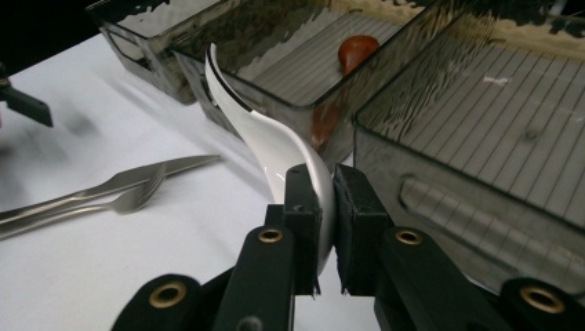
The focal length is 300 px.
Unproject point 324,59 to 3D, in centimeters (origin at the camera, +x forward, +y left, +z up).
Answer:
(33.0, -3.6, 11.6)

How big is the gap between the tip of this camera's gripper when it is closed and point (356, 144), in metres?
0.06

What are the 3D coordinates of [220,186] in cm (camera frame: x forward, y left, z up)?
(24.1, 5.8, -1.7)

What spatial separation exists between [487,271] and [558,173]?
4.14 inches

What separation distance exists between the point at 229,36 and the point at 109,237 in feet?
0.69

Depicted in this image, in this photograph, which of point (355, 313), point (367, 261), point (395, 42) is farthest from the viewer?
point (395, 42)

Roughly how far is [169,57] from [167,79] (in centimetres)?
2.8

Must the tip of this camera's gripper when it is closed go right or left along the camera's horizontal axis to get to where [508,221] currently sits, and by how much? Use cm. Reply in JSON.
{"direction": "right", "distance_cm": 8.0}

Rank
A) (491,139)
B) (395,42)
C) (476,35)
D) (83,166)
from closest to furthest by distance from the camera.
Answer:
(395,42) → (491,139) → (476,35) → (83,166)

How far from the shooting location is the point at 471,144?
0.748ft

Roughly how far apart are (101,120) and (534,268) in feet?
1.27

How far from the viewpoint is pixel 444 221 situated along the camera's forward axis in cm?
15.6

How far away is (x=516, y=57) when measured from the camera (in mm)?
286

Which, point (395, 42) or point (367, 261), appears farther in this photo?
point (395, 42)

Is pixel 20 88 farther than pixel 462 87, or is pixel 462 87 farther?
pixel 20 88

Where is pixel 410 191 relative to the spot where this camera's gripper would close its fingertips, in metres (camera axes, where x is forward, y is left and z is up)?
(0.045, -0.053, -0.007)

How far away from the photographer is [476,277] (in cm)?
16.8

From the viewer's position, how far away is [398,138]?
0.23 metres

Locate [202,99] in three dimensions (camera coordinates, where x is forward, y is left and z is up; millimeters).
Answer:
(272, 82, 59)

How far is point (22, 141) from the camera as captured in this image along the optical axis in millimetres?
328

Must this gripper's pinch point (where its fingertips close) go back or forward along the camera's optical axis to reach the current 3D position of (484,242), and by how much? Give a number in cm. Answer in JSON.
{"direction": "forward", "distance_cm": 3.4}

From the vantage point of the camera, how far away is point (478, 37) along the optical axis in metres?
0.27

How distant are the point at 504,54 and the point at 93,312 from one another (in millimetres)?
405

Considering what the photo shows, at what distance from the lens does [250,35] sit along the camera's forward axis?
30.9 cm

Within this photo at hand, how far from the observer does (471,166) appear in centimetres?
21.6

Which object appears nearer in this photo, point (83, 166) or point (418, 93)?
point (418, 93)

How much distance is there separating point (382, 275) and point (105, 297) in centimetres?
20.4
